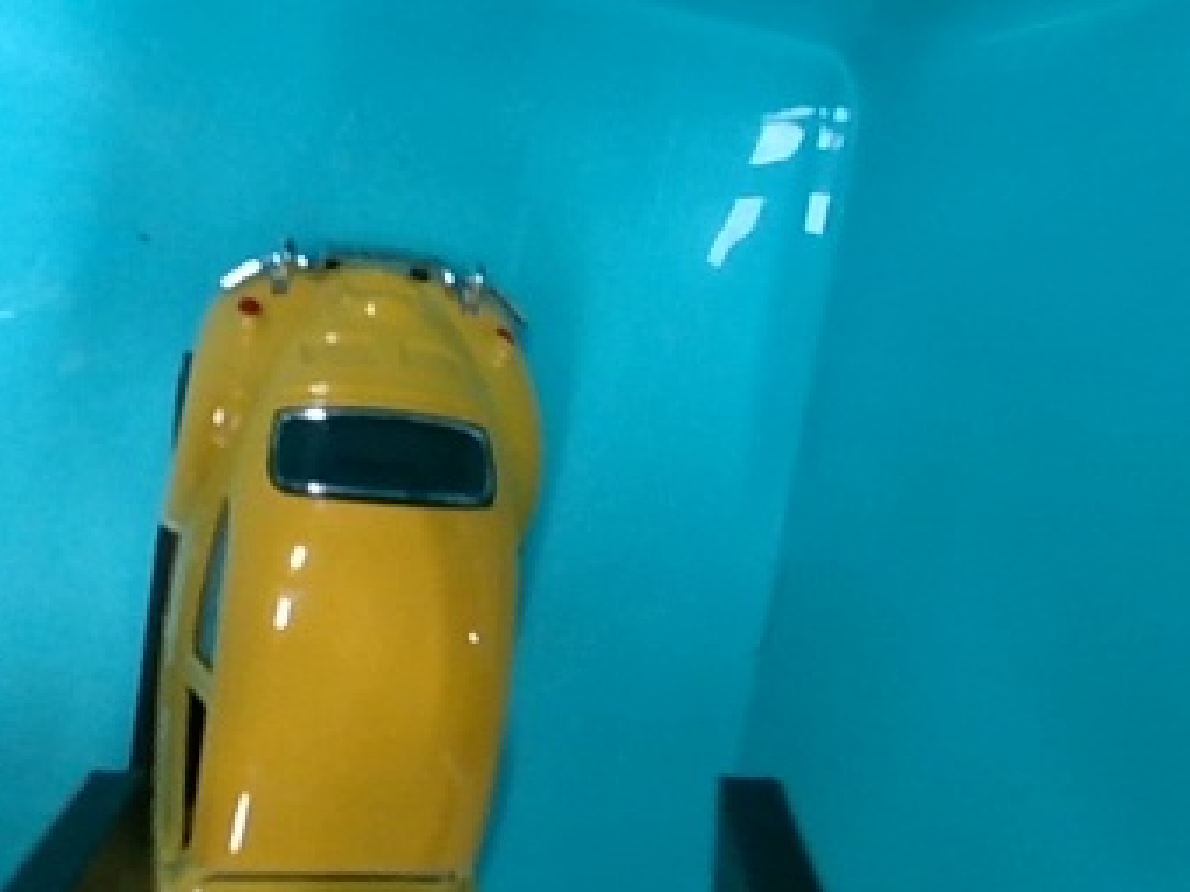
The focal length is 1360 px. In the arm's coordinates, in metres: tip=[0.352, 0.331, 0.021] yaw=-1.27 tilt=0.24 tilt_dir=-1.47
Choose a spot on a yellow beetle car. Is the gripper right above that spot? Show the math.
Yellow beetle car: at (344, 676)
Going straight down, the gripper lands at: (433, 835)
Offset right in the image ≈ -0.011 m
Offset up in the image ≈ 0.025 m
Image right, in the arm's axes = (cos(yaw), sin(yaw)) = (cos(-1.27), sin(-1.27)) = (0.296, -0.955)
Image up, in the arm's axes = (-sin(yaw), cos(yaw)) = (0.955, 0.296)
Move = offset right × image right + offset up × image up = -0.011 × (0.296, -0.955) + 0.025 × (0.955, 0.296) = (0.021, 0.018) m
Goal = tip + move = (0.352, 0.331) + (0.021, 0.018) = (0.373, 0.349) m
Distance to move = √(0.021² + 0.018²) = 0.028 m
Lined up (within 0.02 m)? 0.028 ≥ 0.02, so no
